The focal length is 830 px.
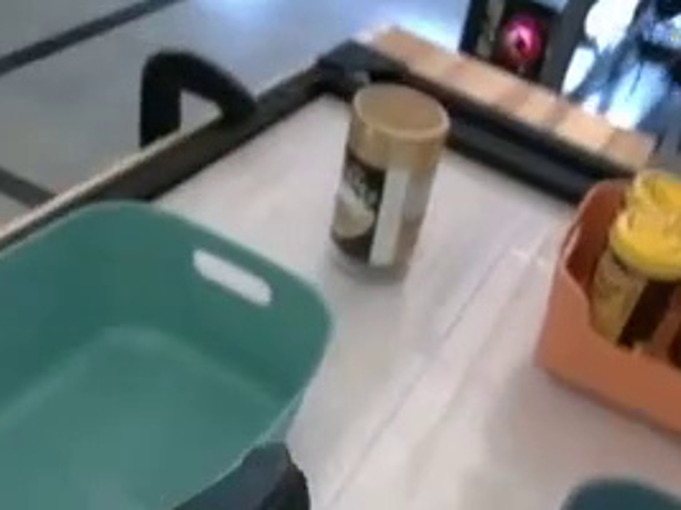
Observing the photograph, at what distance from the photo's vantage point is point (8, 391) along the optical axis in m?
0.42

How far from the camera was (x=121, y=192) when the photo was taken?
1.857 feet

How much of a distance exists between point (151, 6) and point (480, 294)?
2.49 meters

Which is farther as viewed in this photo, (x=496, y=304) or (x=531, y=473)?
(x=496, y=304)

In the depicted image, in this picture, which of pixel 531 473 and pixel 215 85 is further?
pixel 215 85

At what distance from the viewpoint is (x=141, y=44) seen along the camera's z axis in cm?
260.3

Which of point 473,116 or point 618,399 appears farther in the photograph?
point 473,116

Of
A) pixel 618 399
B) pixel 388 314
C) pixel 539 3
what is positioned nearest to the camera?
pixel 618 399

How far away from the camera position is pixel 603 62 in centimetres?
271.9

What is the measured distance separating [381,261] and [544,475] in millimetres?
178

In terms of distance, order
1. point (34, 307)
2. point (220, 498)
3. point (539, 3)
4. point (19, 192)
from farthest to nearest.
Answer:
point (539, 3) → point (19, 192) → point (34, 307) → point (220, 498)

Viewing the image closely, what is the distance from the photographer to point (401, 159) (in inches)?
19.53

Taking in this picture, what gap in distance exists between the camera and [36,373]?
0.43 meters

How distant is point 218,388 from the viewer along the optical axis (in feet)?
1.47

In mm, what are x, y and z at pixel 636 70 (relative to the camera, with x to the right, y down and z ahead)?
(1022, -638, 2812)

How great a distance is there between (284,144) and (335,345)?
0.728ft

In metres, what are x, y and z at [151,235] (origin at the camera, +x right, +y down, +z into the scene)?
(-0.095, -0.008, 0.443)

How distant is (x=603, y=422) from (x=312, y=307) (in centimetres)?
20.1

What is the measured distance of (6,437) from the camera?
0.41 m

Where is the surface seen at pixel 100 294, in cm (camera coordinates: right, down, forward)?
(-12.3, 2.2, 45.0)

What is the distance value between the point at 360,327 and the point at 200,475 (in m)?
0.15

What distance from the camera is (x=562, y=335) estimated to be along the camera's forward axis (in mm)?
477
